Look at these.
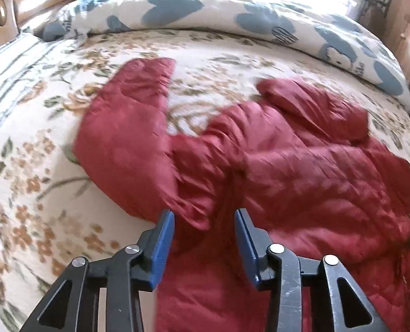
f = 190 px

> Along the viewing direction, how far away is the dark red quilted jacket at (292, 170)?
162 millimeters.
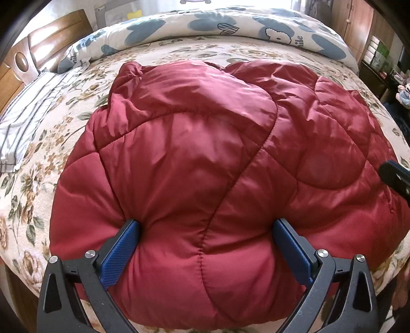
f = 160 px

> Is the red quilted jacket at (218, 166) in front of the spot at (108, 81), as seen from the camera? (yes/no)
Yes.
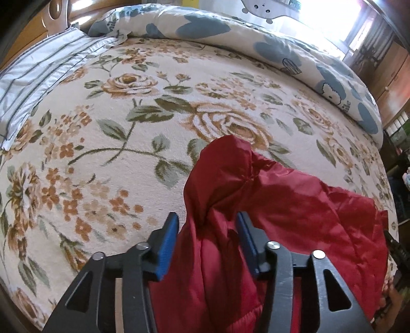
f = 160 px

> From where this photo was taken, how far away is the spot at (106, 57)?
357 millimeters.
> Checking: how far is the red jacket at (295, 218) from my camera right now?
110 millimeters.
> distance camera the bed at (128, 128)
242 millimeters.
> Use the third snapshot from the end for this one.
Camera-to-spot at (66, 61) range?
433 millimeters.
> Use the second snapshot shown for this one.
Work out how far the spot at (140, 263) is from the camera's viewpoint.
90 millimeters.
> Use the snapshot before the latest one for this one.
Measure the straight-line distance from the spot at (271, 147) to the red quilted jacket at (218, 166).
42 millimeters.
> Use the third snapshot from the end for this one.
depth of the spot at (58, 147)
250 millimeters.
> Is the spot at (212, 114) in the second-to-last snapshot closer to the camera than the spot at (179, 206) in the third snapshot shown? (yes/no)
Yes.
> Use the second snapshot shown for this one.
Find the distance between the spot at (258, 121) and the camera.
112 millimeters.
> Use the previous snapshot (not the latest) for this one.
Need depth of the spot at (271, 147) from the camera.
108 millimeters.
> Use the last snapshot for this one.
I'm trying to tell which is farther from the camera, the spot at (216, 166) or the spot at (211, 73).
The spot at (211, 73).
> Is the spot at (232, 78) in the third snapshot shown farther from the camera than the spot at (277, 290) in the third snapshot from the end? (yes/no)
Yes.
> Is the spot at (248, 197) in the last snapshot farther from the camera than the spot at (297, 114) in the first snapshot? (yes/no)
No.
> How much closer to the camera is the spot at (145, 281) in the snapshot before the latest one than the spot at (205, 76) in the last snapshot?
287 millimeters.
